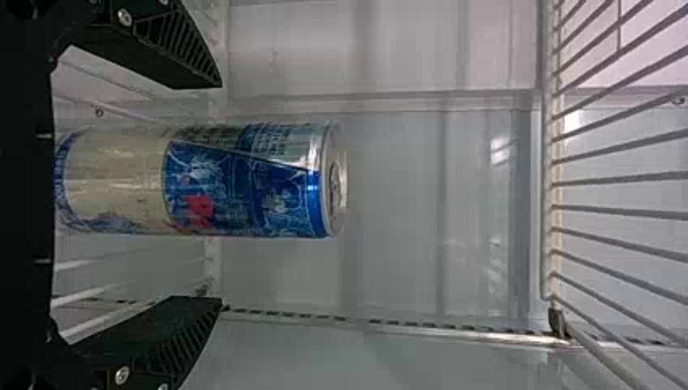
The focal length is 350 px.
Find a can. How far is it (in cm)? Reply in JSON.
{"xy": [247, 181], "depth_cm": 14.0}
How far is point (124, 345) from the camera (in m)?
0.119
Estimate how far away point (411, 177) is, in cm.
30.7
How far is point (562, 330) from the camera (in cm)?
24.7
